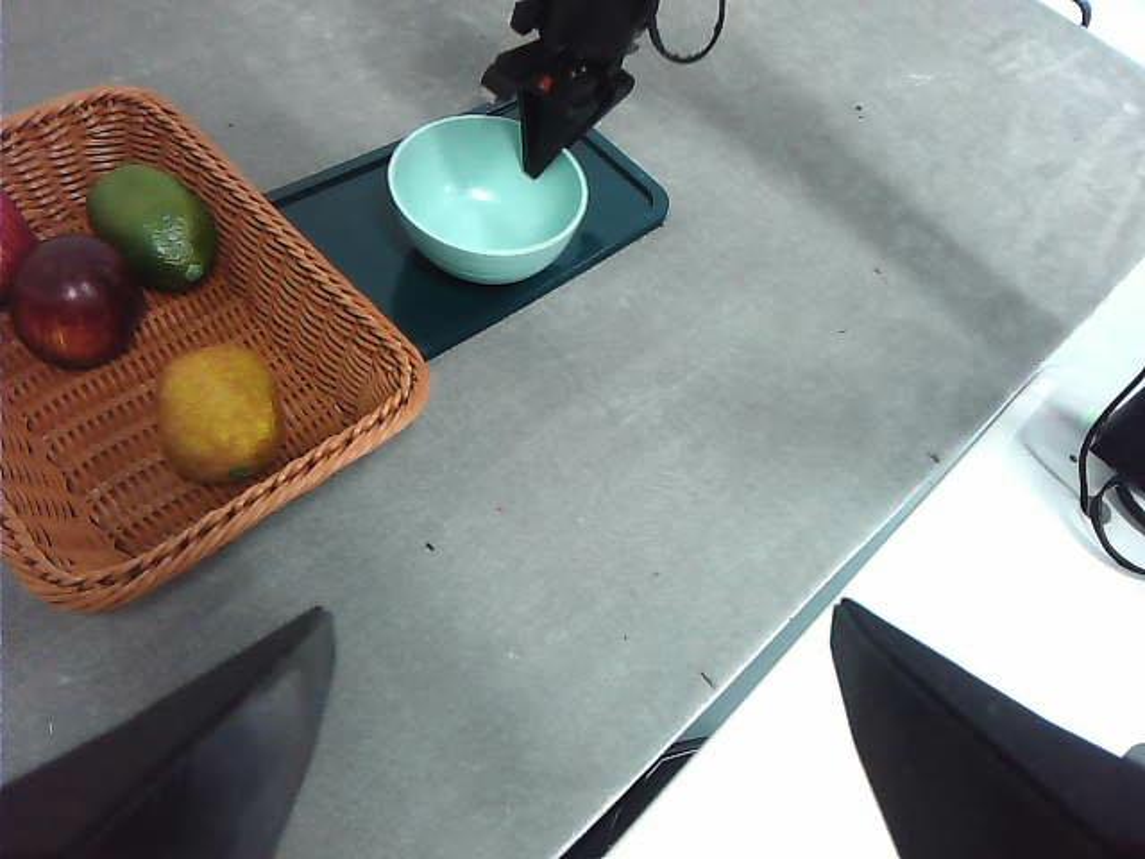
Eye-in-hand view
* **the round orange fruit at (217, 412) or the matte dark grey counter at (718, 412) farther away:** the matte dark grey counter
* **width of the green fruit at (152, 224):** 5.0cm
* **direct distance the dark red-purple fruit at (74, 299)–the round orange fruit at (217, 412):** 9.5cm
* **max dimension of the green fruit at (152, 224):** 7.3cm
* **the green fruit at (152, 224) to the matte dark grey counter at (718, 412) dist:** 33.6cm
